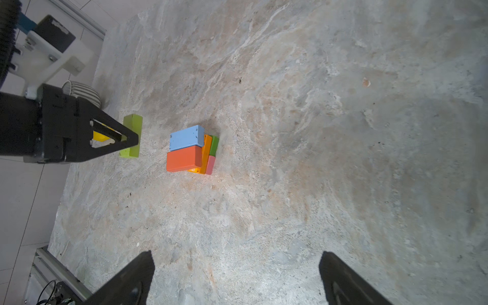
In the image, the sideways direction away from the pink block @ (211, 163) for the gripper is right.
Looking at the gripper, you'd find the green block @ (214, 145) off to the left in this shot.
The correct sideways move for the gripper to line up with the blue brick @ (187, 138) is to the left.
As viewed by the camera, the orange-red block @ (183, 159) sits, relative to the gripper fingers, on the left.
